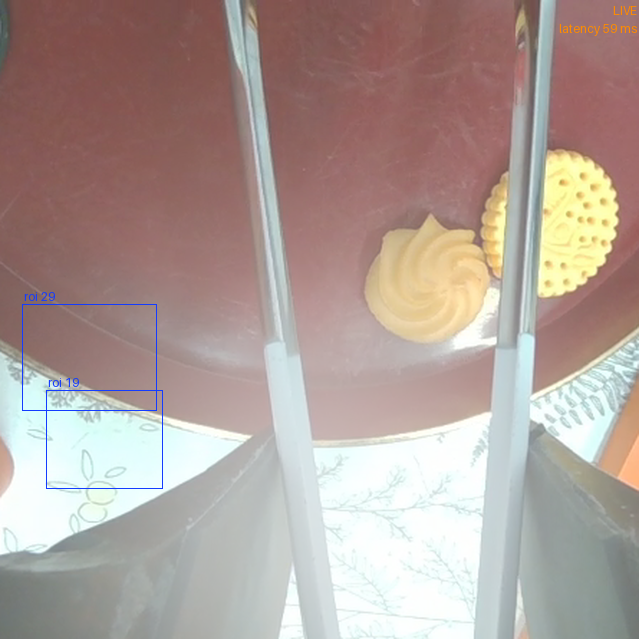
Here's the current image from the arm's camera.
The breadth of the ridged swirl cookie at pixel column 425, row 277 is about 3.9 cm.
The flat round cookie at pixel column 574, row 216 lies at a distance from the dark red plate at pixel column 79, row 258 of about 15.4 cm.
